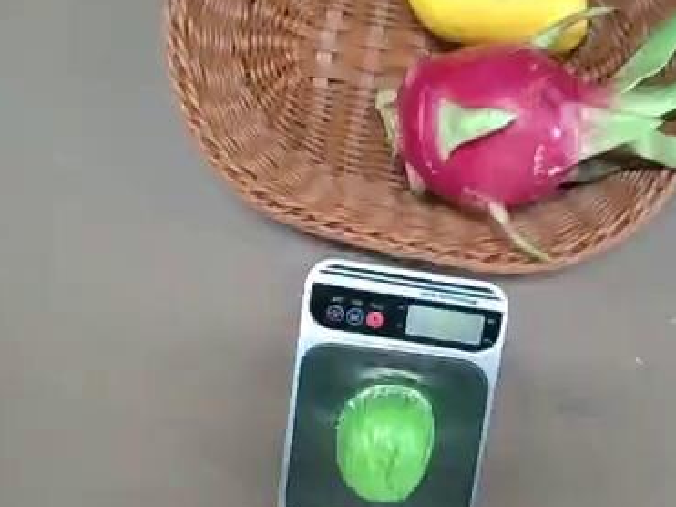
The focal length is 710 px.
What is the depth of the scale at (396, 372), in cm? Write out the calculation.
True span ≈ 14.5 cm
Opposite edges: (292, 388), (488, 416)
Apparent span = √((488 − 292)² + (416 − 388)²) = 198 px
Depth = focal length × true span / apparent span = 710 × 14.5 / 198 = 52.0 cm
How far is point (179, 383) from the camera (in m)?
0.542
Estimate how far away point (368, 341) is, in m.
0.514
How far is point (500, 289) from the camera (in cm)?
52.4
